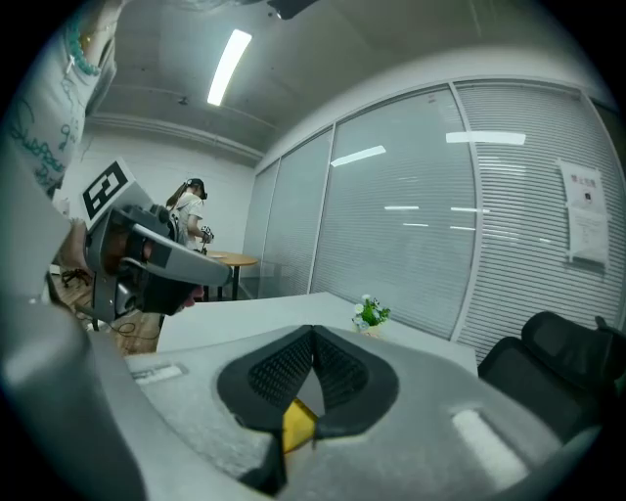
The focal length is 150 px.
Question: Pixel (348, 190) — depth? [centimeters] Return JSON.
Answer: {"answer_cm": 111.4}

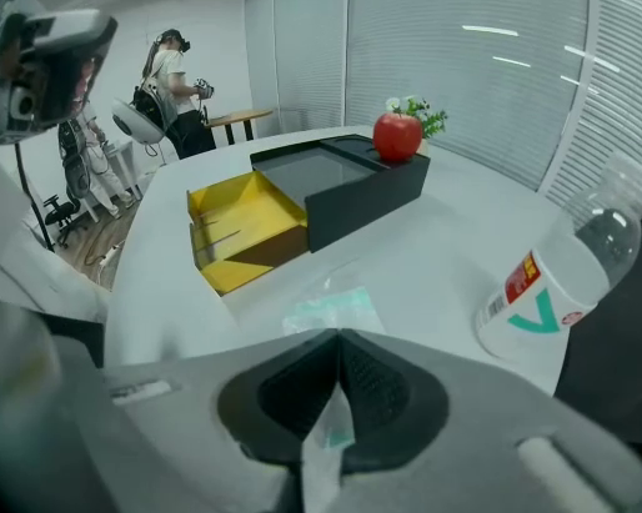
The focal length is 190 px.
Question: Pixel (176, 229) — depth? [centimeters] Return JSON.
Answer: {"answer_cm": 29.6}

